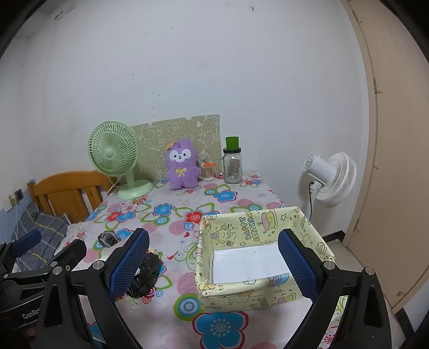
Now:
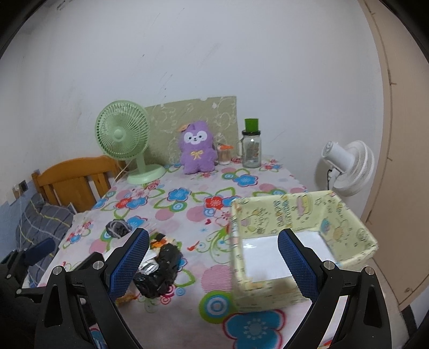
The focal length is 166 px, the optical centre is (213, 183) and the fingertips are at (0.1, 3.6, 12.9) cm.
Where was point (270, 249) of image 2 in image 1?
[238, 259]
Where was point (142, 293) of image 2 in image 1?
[127, 293]
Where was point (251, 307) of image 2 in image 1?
[212, 307]
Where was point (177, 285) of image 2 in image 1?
[156, 288]
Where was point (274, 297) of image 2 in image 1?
[229, 298]
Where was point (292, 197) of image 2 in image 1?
[257, 214]
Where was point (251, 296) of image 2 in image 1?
[206, 296]
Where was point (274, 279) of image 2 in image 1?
[225, 283]
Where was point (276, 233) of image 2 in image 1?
[244, 245]
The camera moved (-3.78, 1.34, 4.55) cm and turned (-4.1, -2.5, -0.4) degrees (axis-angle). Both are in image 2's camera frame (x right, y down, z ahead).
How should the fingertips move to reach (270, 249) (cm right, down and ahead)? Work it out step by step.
Same point in image 1: (238, 259)
Lens distortion: too large to triangulate
Estimated depth ≈ 26.5 cm
Right of the camera ≈ 10.3 cm
Down from the camera ≈ 11.7 cm
Offset = (right, down, depth) - fingertips = (10.3, 11.7, 26.5) - (0.1, 3.6, 12.9) = (10.2, 8.1, 13.6) cm
Between the fingers? no
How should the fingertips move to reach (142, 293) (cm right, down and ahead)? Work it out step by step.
Same point in image 1: (127, 293)
Lens distortion: too large to triangulate
Estimated depth ≈ 19.1 cm
Right of the camera ≈ -10.5 cm
Down from the camera ≈ 16.3 cm
Offset = (right, down, depth) - fingertips = (-10.5, 16.3, 19.1) - (0.1, 3.6, 12.9) = (-10.6, 12.7, 6.2) cm
Between the fingers? no
